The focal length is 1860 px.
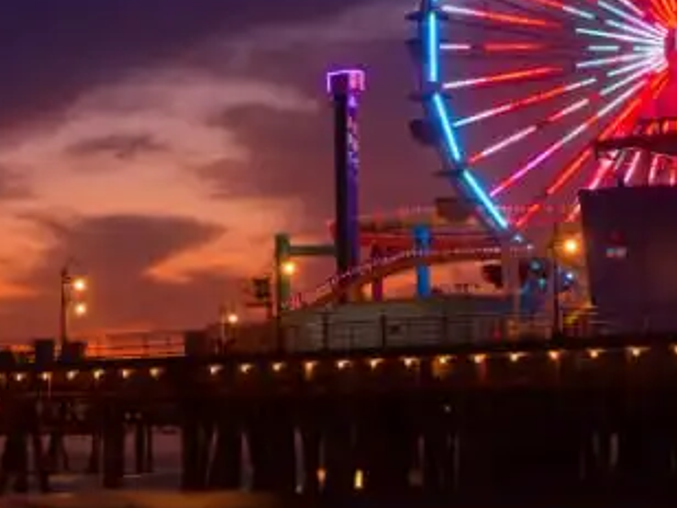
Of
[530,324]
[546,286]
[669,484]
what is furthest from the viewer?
[546,286]

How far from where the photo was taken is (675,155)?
5573cm

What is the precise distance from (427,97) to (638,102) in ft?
21.5

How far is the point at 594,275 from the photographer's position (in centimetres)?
5482

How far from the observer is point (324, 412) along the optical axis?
57.6 metres

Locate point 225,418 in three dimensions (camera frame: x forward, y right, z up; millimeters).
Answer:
(58994, -3597, -5241)

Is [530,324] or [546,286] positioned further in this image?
[546,286]

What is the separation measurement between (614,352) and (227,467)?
1495cm

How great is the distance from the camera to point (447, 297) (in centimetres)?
6892

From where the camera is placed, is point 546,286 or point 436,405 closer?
point 436,405

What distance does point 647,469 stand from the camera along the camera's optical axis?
50418 mm

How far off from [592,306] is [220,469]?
12.8 metres

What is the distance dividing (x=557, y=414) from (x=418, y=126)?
1184 centimetres

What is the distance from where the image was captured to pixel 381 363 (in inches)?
2114

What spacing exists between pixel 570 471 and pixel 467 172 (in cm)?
1055

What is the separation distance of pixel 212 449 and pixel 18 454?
739 cm

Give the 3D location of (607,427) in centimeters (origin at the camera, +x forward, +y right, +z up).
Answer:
(5208, 748, -483)

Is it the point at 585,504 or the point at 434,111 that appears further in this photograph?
the point at 434,111

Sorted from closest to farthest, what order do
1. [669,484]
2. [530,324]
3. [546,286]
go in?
1. [669,484]
2. [530,324]
3. [546,286]

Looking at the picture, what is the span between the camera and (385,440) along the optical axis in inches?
2181

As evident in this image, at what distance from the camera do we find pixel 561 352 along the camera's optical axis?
50.2 m

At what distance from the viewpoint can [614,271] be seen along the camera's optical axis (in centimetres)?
5438

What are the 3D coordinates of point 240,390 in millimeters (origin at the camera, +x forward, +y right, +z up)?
(57281, -3017, -4205)
